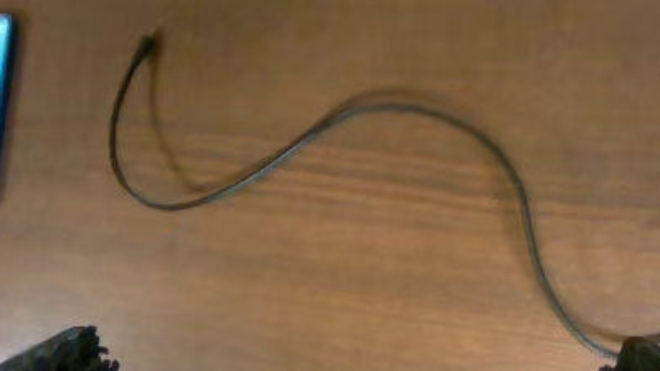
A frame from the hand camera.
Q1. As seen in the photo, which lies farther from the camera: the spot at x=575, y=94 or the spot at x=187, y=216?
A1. the spot at x=187, y=216

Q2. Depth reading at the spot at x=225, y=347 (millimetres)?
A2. 371 mm

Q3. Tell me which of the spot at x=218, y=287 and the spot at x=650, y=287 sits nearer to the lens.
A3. the spot at x=650, y=287

